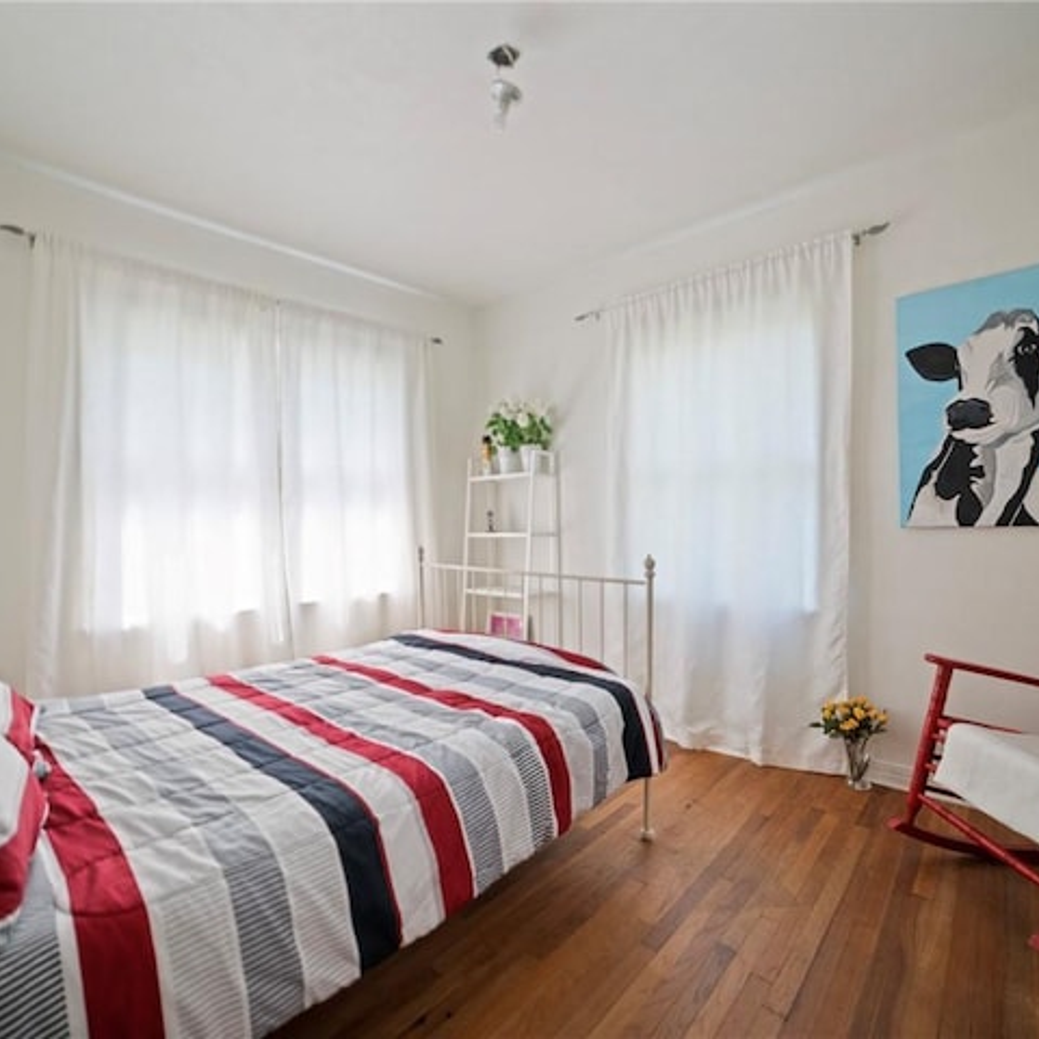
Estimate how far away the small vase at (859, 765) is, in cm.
236.7
